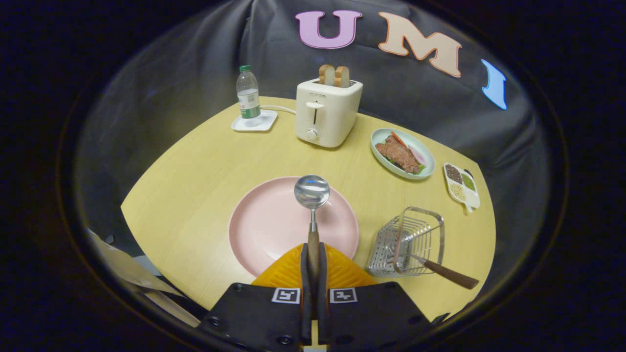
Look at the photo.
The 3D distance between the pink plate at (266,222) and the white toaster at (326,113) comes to 0.273m.
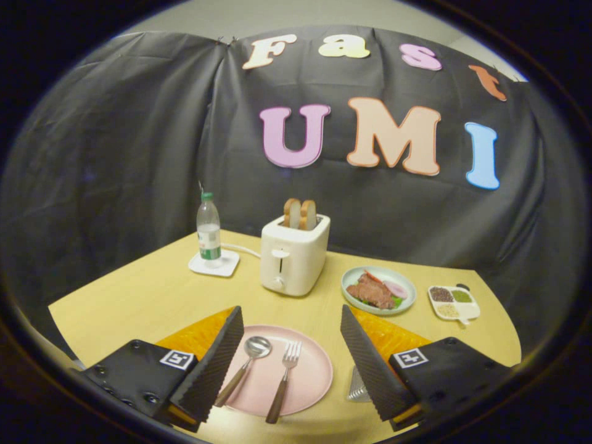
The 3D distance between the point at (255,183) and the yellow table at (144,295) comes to 0.636m.
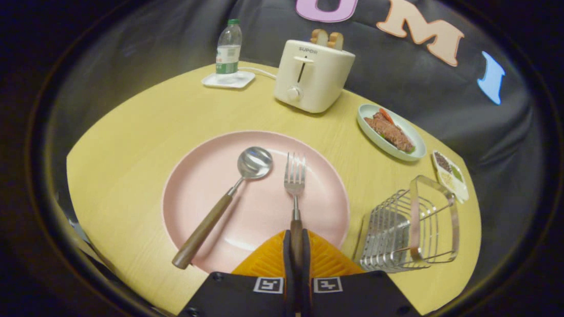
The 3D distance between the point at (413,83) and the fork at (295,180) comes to 0.618m.
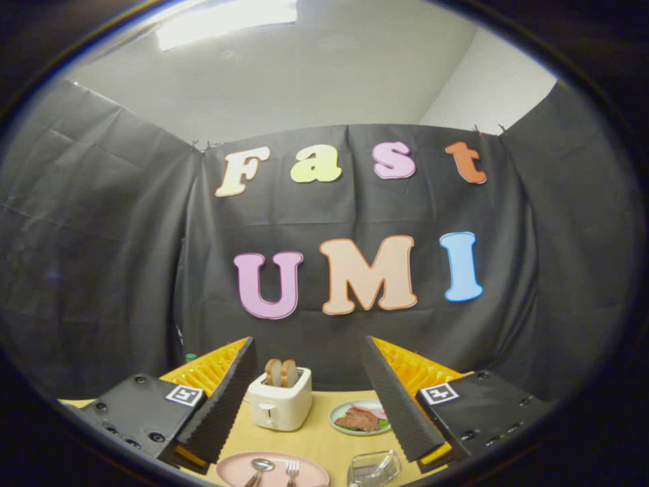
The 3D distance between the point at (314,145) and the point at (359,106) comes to 1.258m.
